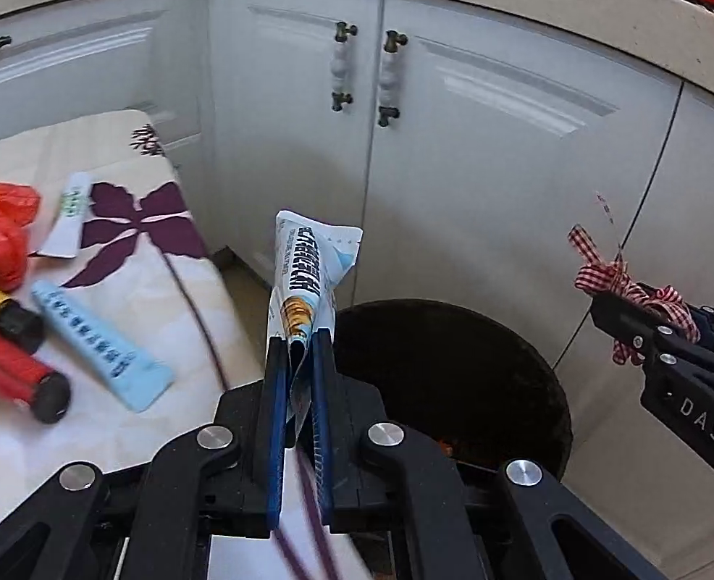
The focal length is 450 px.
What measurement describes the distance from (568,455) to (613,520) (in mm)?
360

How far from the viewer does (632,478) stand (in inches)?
19.31

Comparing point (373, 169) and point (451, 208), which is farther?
point (373, 169)

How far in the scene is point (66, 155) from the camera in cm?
30.9

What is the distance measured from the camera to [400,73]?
47.9 cm

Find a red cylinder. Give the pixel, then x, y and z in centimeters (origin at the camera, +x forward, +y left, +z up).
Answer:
(17, 380), at (13.3, 12.9, -4.0)

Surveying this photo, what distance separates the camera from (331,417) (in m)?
0.088

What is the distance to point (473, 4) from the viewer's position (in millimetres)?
371

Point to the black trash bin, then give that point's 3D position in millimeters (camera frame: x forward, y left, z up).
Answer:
(495, 376), at (470, -154, -98)

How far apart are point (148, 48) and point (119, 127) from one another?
0.397 m

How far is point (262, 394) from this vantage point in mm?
94

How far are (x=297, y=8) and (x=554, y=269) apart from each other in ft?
1.572

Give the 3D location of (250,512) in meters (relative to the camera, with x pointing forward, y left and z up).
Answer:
(0.066, 0.016, -0.038)

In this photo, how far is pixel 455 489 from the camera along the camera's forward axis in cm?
6.8

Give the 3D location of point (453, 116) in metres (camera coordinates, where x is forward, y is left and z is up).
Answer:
(0.464, -0.113, 0.191)

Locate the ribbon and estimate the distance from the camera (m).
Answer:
[622,286], 0.188 m

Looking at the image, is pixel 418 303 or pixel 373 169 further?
pixel 373 169

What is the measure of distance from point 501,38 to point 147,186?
357 mm

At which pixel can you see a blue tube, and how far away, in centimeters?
(104, 347), 16.8 centimeters

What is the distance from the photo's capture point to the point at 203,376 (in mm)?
177

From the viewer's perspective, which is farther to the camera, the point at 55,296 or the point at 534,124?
the point at 534,124
